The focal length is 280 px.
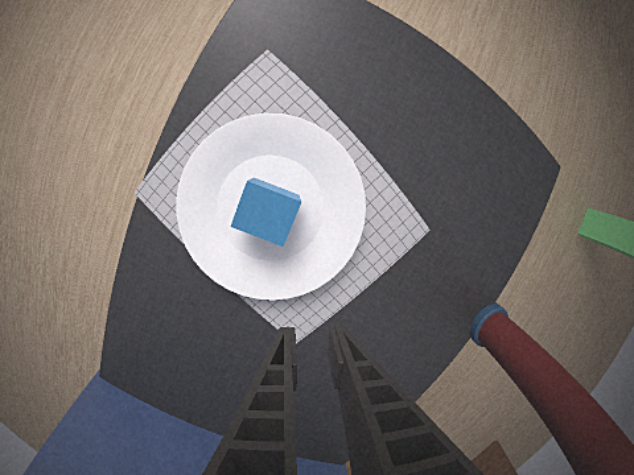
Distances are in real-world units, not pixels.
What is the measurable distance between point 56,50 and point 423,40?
5.170 feet

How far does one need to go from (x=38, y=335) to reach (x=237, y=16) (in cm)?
209.4

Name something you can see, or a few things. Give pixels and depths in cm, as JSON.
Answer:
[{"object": "plate", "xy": [289, 168], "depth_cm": 36.8}, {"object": "block", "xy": [266, 211], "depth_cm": 31.4}]

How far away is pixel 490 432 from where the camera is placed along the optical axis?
67.96 inches

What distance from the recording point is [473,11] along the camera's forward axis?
883 mm

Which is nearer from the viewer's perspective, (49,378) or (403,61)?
(403,61)

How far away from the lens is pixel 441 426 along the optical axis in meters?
1.566

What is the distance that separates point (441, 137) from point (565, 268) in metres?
1.741

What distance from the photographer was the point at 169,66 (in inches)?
33.41

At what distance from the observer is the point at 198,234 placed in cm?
36.9

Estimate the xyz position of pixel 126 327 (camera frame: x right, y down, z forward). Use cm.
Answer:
(-34.7, 17.0, 41.5)

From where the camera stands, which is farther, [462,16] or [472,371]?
[472,371]

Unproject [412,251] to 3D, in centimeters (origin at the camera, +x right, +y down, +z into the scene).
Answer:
(15.1, 2.1, 42.5)

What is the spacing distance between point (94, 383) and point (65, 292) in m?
1.045

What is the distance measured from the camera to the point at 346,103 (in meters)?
0.357

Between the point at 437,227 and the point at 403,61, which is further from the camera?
the point at 437,227

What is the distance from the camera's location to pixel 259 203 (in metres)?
0.311

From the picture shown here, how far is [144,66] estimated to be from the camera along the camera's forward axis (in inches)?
32.70
